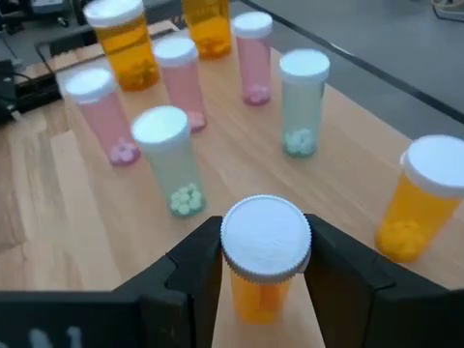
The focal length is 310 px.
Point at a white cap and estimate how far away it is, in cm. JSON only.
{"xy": [264, 226], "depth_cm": 9.0}
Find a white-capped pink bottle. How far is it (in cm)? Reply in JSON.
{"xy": [90, 87], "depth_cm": 17.4}
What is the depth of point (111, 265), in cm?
33.2
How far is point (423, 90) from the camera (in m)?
1.797
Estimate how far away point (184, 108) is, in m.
0.221
